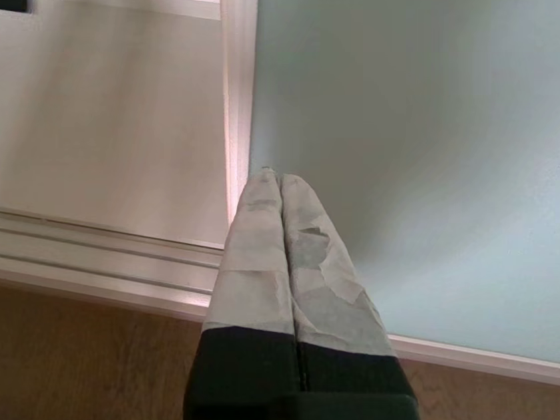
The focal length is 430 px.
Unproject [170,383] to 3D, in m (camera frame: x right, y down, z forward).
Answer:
(-0.159, 0.253, 0.609)

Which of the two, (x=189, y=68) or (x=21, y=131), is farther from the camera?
(x=189, y=68)

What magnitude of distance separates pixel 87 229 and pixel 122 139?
0.538 feet

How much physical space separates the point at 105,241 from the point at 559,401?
2.322 ft

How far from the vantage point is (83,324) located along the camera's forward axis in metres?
0.631

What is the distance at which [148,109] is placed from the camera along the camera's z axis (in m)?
0.731

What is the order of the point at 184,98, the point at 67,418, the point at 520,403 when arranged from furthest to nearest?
the point at 184,98 > the point at 520,403 > the point at 67,418

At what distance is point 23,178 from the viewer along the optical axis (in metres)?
0.653

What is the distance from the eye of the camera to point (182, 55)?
79.0 cm

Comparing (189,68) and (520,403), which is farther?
(189,68)

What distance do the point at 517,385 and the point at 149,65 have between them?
0.798 metres

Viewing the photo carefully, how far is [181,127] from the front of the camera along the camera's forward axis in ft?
2.360

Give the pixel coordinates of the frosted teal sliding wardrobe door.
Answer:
(442, 133)

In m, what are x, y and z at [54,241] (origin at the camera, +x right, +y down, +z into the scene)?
(-0.346, 0.048, 0.625)

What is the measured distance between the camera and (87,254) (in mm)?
622

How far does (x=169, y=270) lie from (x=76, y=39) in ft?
1.661

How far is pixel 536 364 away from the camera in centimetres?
62.8

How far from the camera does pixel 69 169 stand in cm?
66.7
